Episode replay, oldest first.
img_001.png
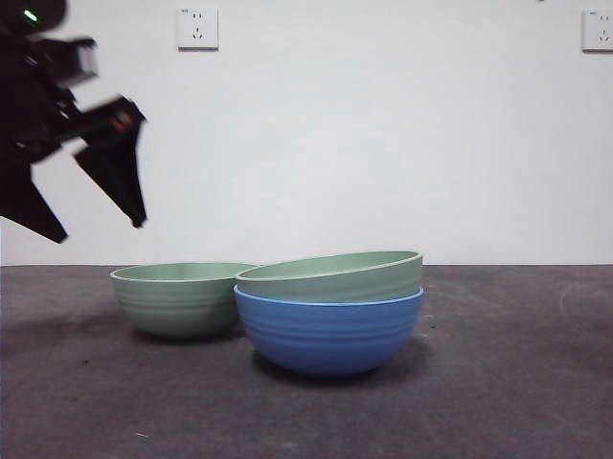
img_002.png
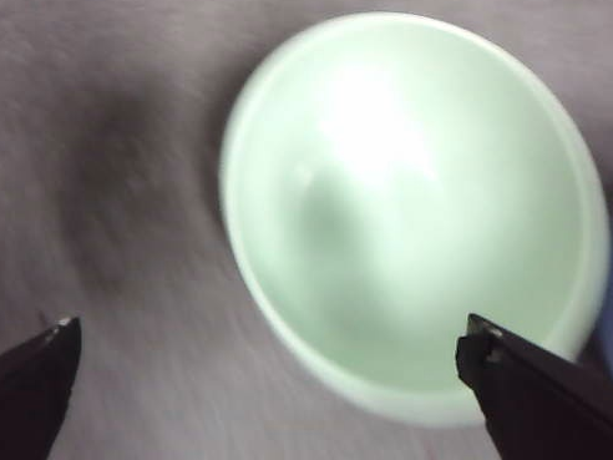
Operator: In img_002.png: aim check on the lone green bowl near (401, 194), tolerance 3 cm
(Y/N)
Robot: N.
